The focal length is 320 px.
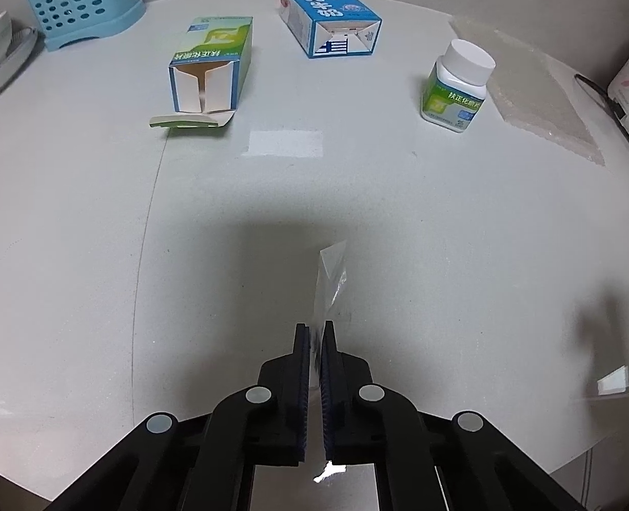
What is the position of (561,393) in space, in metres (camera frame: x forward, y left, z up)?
(0.153, -0.171, -0.094)

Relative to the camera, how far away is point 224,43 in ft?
0.575

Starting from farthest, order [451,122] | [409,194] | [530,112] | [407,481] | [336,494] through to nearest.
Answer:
[530,112] → [451,122] → [409,194] → [336,494] → [407,481]

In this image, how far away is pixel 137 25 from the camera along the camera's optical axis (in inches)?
10.62

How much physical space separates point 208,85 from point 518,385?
0.909ft

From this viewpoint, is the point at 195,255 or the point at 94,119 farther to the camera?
the point at 94,119

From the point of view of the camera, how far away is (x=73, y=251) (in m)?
0.159

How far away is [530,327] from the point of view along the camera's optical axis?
0.170 meters

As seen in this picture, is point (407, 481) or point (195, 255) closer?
point (407, 481)

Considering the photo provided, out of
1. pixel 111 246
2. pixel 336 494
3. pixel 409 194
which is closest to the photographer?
pixel 336 494

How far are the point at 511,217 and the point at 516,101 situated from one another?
172 mm

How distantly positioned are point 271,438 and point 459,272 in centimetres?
15.4

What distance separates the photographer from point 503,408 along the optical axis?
0.487 ft

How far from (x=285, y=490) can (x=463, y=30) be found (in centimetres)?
52.2

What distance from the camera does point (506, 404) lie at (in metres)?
0.149

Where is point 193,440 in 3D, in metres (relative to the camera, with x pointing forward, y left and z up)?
(0.065, 0.030, -0.046)

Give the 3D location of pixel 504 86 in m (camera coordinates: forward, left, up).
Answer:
(0.273, -0.215, 0.192)

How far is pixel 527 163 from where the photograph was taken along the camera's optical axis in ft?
0.750

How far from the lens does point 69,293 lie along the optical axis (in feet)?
0.487

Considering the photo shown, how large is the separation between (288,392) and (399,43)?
34.7 cm

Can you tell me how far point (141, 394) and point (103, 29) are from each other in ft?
1.341

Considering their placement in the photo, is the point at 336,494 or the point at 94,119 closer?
the point at 336,494

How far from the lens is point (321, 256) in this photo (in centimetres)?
17.0
